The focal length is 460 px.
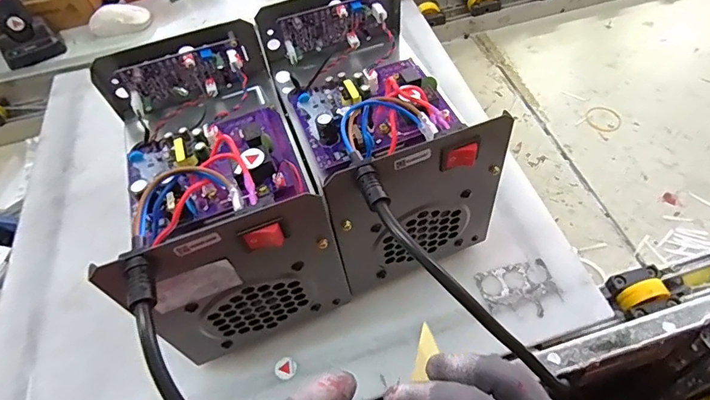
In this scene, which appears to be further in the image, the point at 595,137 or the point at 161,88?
the point at 595,137

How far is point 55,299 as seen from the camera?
1.662 feet

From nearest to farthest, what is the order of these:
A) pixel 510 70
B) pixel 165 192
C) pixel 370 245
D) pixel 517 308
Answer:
pixel 165 192
pixel 370 245
pixel 517 308
pixel 510 70

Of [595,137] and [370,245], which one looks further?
[595,137]

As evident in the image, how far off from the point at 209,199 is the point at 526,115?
1.627ft

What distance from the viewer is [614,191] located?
0.582 meters

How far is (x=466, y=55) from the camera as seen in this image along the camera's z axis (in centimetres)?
77.7

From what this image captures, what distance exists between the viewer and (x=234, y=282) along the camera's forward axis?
1.154 feet

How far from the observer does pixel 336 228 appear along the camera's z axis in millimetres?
357

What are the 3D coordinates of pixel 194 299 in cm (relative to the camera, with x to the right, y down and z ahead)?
(-11.7, 7.2, 35.1)

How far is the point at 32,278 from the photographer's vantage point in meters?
0.524

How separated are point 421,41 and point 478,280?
397 mm

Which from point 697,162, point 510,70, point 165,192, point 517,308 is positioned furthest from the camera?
point 510,70

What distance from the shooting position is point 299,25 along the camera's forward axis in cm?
44.0

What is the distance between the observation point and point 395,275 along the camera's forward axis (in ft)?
1.550

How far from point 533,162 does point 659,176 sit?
0.161 m

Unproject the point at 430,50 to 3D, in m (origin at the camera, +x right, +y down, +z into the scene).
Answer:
(0.118, -0.230, 0.682)

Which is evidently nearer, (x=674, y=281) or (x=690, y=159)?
(x=674, y=281)

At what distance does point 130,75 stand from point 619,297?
520mm

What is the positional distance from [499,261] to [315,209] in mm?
240

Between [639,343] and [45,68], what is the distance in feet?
2.927

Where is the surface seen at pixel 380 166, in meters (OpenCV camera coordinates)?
(0.019, -0.024, 0.317)

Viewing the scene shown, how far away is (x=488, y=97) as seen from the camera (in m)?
0.707
